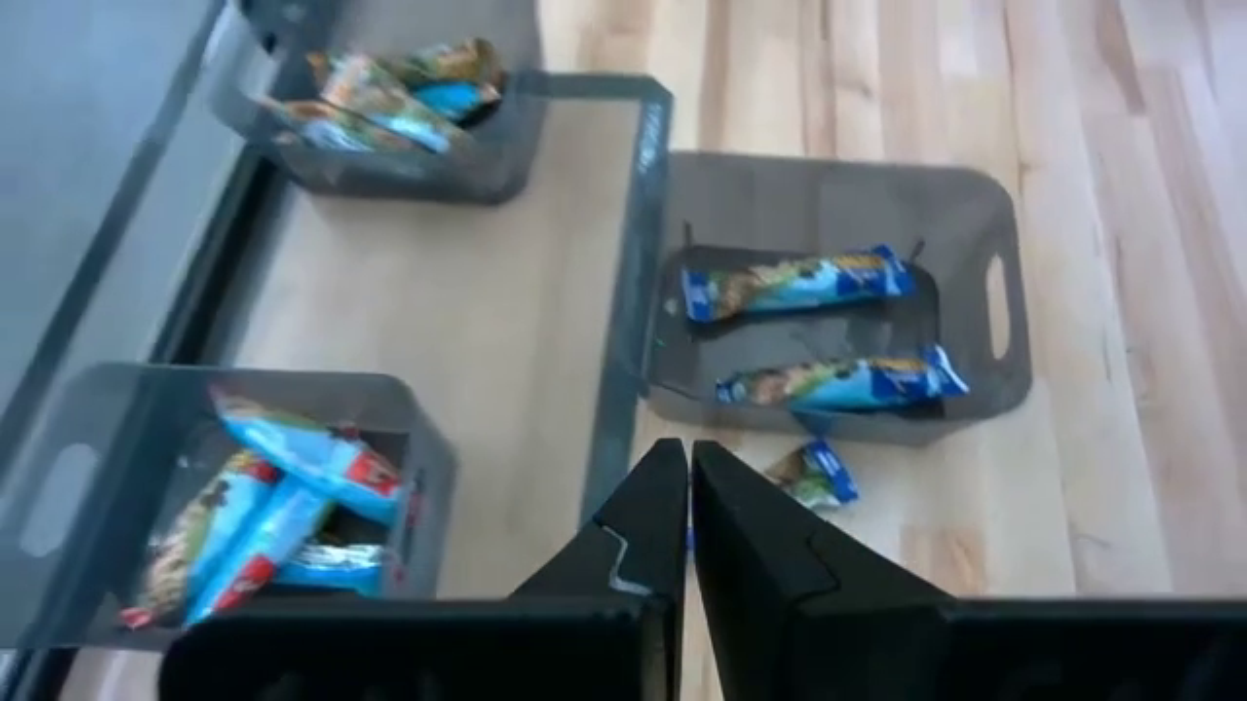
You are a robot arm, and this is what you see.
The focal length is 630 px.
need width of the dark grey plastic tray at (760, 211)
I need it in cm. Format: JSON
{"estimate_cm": 20.0}

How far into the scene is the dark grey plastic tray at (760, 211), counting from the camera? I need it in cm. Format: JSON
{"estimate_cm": 38.5}

